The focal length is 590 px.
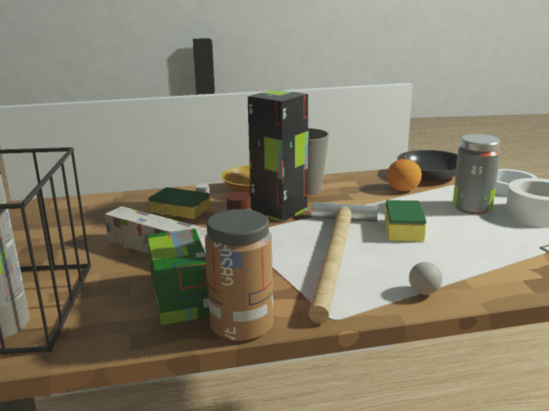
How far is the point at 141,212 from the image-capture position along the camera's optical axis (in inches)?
35.88

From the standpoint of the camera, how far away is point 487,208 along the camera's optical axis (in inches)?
39.37

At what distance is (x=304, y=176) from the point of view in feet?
3.303

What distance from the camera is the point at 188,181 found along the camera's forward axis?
1.396 m

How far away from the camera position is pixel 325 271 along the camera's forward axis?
775 mm

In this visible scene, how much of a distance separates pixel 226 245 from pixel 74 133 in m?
0.801

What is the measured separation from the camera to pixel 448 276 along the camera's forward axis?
2.652 feet

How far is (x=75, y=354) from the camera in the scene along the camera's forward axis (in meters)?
0.659

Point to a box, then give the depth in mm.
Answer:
(278, 152), 946 mm

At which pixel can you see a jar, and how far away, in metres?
(239, 274), 0.637 metres

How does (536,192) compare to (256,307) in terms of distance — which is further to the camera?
(536,192)

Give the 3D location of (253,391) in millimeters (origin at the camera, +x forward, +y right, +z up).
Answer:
(1543, -55, -492)

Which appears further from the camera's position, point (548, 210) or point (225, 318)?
point (548, 210)

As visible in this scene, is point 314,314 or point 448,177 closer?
point 314,314

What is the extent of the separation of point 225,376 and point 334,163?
65.5 cm

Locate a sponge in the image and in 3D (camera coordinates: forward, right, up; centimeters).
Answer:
(405, 221), at (89.6, 20.0, -2.4)

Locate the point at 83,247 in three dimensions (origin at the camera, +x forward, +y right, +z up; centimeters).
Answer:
(90.9, -29.6, -6.6)

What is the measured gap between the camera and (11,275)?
0.679m

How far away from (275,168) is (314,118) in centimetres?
47.8

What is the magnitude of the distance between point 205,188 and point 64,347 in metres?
0.461
